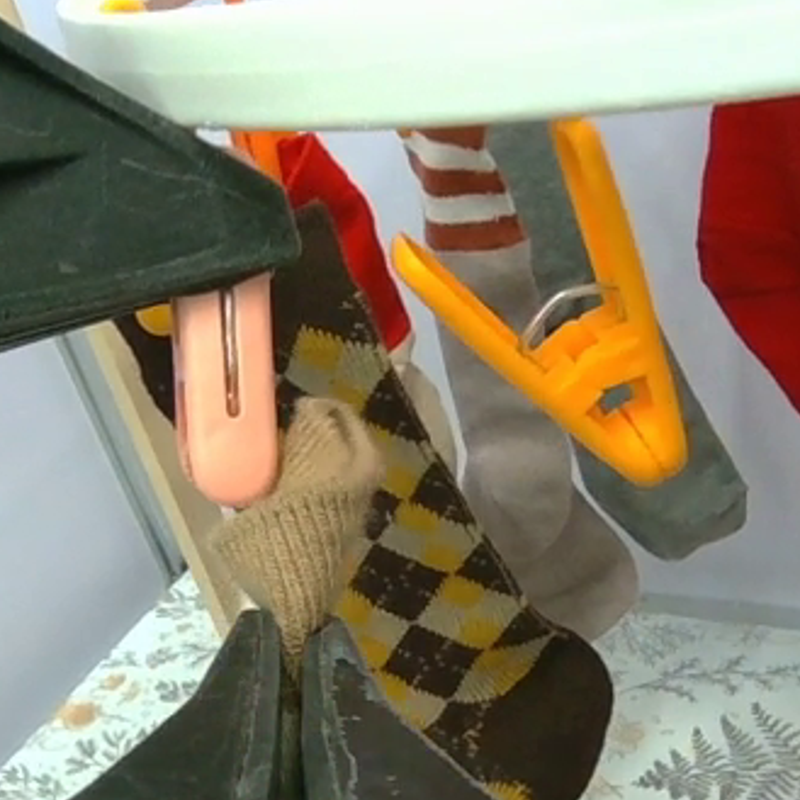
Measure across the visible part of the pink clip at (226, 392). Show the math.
Physical span ~ 1.6 cm
Opposite edges: (176, 395), (273, 390)
Span in the image = sqrt((273 - 176)**2 + (395 - 390)**2) = 97 px
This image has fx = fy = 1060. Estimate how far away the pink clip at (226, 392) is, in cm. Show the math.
Depth = focal length * physical span / span in the image = 1060 * 1.6 / 97 = 17.5 cm
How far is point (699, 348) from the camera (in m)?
0.60
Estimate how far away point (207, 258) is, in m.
0.17
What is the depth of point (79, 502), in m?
0.88
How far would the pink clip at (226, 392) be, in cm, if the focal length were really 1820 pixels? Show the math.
Depth = focal length * physical span / span in the image = 1820 * 1.6 / 97 = 30.0 cm
